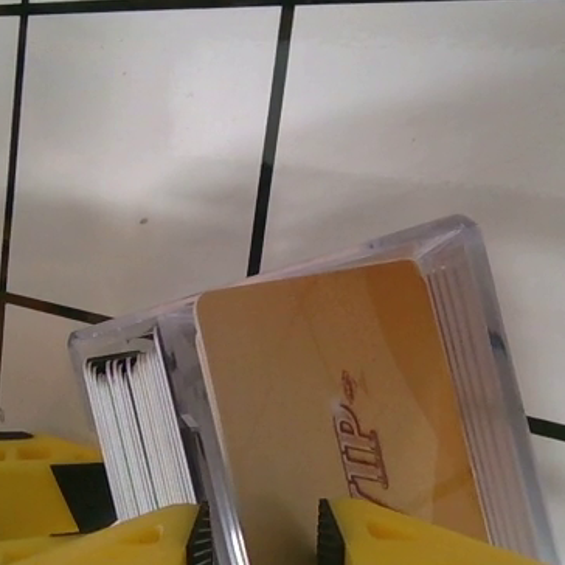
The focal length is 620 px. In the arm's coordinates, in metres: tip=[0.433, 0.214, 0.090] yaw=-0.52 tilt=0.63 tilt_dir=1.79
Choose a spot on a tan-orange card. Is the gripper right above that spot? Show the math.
Tan-orange card: at (343, 393)
Spot straight below the gripper: (288, 515)
Error right in the picture ≈ 0.006 m
Error up in the picture ≈ 0.020 m
Picture right, in the arm's axes = (cos(yaw), sin(yaw)) = (cos(-0.52), sin(-0.52)) = (0.868, -0.497)
Picture up, in the arm's axes = (-sin(yaw), cos(yaw)) = (0.497, 0.868)
Move = error right * picture right + error up * picture up = 0.006 * (0.868, -0.497) + 0.020 * (0.497, 0.868) = (0.015, 0.014) m
Goal = tip + move = (0.433, 0.214) + (0.015, 0.014) = (0.448, 0.228) m
Length of the move = sqrt(0.015^2 + 0.014^2) = 0.021 m
Lined up (within 0.02 m)? 0.021 >= 0.02, so no
